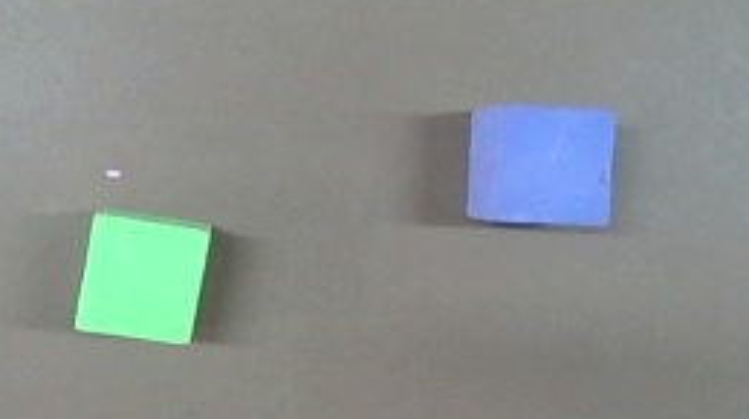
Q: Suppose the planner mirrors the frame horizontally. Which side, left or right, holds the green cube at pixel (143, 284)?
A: Right
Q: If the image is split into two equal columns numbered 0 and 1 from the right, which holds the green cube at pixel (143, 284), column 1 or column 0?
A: Column 1
